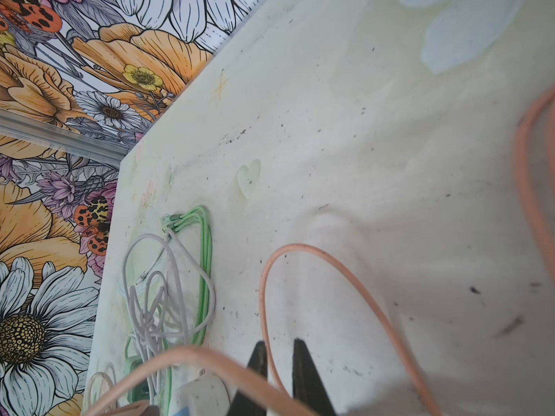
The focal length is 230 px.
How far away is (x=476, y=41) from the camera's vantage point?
0.351 feet

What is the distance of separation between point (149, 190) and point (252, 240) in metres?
0.31

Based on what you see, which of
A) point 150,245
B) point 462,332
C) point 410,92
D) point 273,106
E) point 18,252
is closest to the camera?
point 462,332

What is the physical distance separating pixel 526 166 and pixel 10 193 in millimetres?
847

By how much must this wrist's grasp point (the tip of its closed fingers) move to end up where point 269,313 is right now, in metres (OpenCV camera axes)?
(-0.006, 0.016, 0.072)

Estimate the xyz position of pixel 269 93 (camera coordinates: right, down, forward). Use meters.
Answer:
(-0.007, -0.095, 0.212)

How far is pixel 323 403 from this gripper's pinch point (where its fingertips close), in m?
0.03

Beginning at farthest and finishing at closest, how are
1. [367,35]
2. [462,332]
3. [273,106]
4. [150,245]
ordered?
[150,245]
[273,106]
[367,35]
[462,332]

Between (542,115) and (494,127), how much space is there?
1.3 cm

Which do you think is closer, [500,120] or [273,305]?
[500,120]

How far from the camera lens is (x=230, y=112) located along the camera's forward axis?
25.6 cm

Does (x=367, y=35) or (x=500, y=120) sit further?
(x=367, y=35)

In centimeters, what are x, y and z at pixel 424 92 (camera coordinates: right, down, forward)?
(7.3, -5.3, 11.8)

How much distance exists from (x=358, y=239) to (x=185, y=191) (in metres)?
0.25

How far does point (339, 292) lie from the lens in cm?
12.9

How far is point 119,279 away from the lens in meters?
0.47

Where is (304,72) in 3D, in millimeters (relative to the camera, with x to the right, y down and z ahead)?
(21, -97, 183)

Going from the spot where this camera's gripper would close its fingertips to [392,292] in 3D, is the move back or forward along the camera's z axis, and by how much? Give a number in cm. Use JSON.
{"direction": "forward", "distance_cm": 1.9}

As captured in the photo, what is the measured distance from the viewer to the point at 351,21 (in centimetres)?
16.0

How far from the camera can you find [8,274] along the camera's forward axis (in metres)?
0.52

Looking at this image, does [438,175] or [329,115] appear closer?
[438,175]

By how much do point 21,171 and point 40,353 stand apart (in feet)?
1.33

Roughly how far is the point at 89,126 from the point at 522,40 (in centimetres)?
75.0

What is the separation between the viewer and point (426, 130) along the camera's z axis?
4.49 inches

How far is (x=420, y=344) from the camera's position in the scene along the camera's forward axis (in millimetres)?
98

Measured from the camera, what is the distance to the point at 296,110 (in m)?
0.18

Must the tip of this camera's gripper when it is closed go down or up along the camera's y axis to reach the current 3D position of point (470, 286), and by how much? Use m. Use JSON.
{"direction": "up", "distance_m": 0.026}
